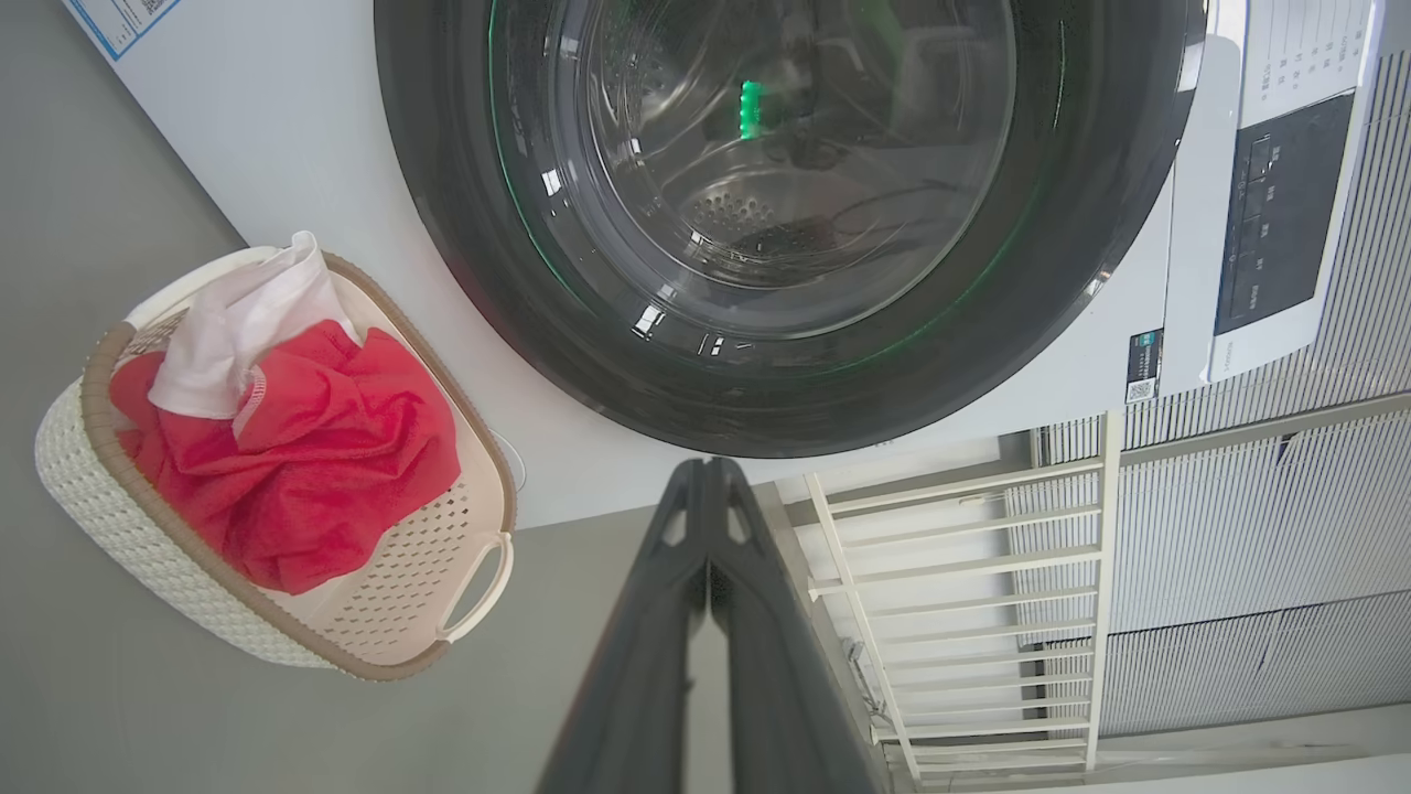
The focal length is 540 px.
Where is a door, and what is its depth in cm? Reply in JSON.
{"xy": [464, 277], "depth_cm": 40.4}
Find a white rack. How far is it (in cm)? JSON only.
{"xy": [977, 567], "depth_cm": 167.4}
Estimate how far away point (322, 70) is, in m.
0.365
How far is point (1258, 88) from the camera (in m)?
0.319
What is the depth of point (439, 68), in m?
0.326
